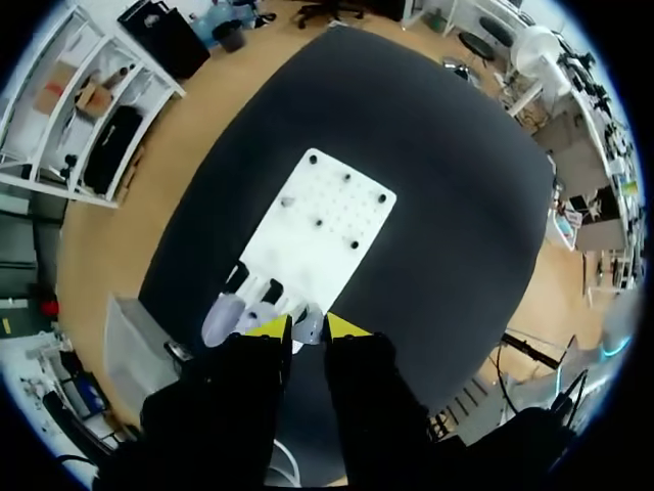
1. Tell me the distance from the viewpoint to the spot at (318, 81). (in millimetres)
342 mm
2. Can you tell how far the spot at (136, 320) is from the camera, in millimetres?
308 mm
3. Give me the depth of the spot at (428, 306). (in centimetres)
29.7 cm
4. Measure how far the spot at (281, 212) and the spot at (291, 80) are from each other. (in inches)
11.0 in
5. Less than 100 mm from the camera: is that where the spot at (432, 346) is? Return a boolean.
false
